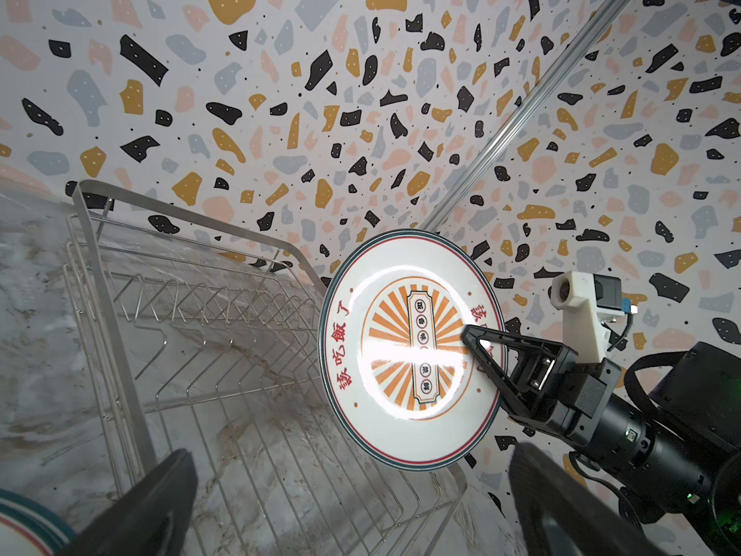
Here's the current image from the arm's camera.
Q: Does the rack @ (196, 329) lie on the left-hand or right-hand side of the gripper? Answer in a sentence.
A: For alignment with the rack @ (196, 329), the direction of travel is left.
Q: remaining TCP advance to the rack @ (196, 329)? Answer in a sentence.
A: The axial distance from the jaws to the rack @ (196, 329) is 0.290 m.
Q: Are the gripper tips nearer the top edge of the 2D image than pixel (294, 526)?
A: Yes.
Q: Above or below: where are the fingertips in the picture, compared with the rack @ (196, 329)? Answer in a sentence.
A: The fingertips appear below the rack @ (196, 329) in the picture.
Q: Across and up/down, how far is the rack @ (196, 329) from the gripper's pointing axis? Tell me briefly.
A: Move 0.198 m to the left and 0.149 m down.
